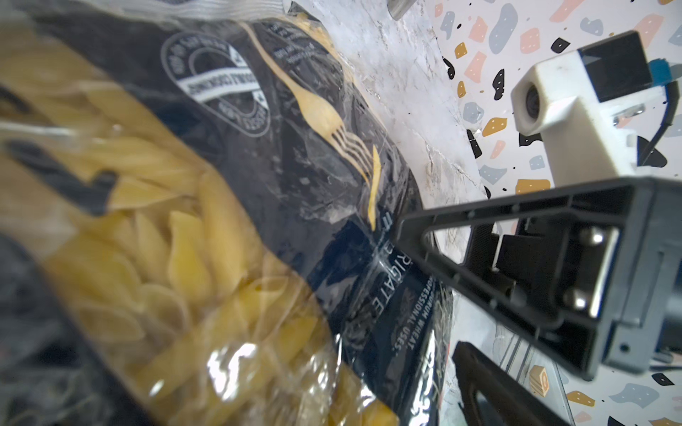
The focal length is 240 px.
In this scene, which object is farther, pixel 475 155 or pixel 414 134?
pixel 475 155

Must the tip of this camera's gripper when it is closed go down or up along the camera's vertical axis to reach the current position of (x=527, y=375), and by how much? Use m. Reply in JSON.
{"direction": "down", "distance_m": 0.164}

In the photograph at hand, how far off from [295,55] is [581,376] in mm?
157

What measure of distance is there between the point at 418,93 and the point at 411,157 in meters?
0.104

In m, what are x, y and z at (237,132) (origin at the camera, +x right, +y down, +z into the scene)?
(-0.033, -0.028, 0.079)

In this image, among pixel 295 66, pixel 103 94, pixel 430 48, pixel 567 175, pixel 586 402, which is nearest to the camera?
pixel 103 94

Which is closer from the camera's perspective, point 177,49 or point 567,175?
point 177,49

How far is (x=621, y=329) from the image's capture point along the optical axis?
0.251ft

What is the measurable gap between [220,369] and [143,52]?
0.282 feet

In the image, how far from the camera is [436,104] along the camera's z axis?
14.08 inches

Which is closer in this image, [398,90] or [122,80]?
[122,80]

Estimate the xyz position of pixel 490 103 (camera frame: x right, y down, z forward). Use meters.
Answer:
(0.277, -0.206, 0.433)

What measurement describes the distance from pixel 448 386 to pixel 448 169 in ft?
0.828

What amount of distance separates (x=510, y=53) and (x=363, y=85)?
12.57 inches

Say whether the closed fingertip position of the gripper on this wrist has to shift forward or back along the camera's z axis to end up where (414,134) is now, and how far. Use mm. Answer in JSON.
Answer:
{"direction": "forward", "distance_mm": 209}

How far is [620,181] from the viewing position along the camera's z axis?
0.076m

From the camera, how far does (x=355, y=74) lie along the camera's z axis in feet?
0.829

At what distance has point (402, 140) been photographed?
28.3 cm

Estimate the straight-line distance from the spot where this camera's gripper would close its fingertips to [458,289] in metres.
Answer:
0.058

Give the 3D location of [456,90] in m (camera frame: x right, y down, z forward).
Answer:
(0.231, -0.244, 0.464)

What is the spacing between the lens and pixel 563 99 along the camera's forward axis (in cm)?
12.4

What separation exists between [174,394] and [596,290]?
12.7 cm

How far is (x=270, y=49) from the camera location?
0.323 ft

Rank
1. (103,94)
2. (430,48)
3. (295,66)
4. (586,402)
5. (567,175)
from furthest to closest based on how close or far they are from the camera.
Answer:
1. (586,402)
2. (430,48)
3. (567,175)
4. (295,66)
5. (103,94)

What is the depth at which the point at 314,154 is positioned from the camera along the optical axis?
0.099 metres

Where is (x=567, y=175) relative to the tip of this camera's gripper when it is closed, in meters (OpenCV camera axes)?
(0.132, -0.077, 0.042)

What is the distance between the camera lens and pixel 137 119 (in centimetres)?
6.4
